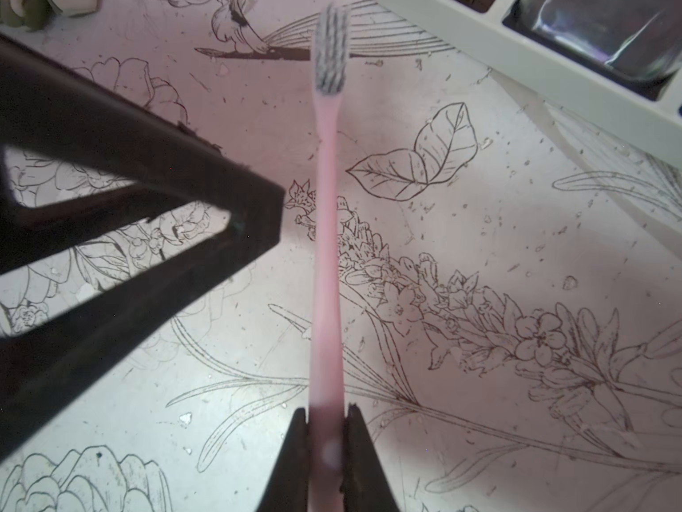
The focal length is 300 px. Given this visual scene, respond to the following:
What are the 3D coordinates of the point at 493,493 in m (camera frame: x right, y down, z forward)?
(0.065, 0.095, 0.132)

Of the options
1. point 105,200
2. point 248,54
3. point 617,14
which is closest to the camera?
point 105,200

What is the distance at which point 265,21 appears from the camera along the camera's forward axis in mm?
173

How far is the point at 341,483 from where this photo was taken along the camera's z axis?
8.1cm

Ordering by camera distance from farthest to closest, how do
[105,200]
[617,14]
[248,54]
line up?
[248,54] > [617,14] > [105,200]

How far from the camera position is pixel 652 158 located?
14.3cm

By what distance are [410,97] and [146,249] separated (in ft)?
0.533

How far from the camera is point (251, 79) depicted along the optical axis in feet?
0.554

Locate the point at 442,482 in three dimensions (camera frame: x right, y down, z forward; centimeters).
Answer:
(4.4, 9.3, 13.5)

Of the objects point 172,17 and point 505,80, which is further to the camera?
point 172,17

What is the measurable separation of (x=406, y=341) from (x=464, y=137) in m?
0.098

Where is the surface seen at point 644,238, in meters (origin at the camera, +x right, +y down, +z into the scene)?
(0.133, -0.007, 0.139)

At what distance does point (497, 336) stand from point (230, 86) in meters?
0.186

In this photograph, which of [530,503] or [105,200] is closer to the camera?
[105,200]

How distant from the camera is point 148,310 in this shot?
6.0 centimetres

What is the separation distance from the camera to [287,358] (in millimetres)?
147

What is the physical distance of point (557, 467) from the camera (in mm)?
131

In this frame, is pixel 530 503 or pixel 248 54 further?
pixel 248 54

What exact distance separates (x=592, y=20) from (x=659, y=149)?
60 millimetres

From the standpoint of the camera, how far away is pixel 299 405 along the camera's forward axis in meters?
0.144

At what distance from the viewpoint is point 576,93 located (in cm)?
14.1

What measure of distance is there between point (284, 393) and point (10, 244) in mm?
114

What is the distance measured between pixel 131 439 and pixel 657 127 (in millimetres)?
279
